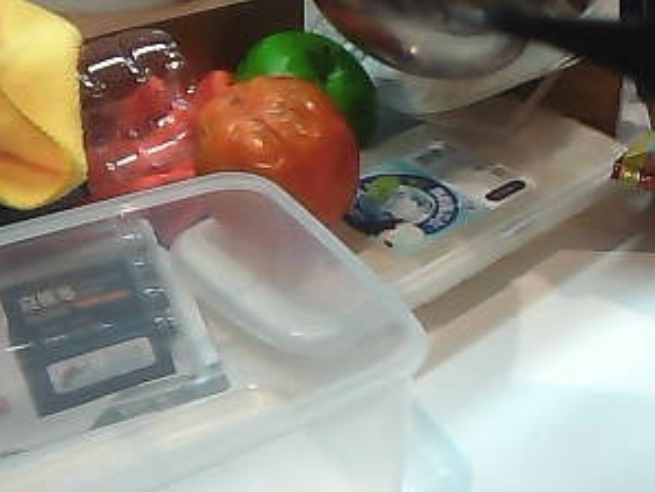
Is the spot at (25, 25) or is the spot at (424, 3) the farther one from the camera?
the spot at (25, 25)
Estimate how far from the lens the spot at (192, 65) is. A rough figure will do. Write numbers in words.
fifty-seven centimetres
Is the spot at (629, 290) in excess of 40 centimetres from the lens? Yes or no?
yes
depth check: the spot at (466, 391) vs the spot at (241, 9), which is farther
the spot at (241, 9)
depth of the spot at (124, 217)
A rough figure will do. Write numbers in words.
thirty-nine centimetres
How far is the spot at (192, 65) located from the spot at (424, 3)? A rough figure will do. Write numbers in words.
twenty centimetres
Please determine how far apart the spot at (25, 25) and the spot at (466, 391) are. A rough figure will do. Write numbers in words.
twenty-six centimetres
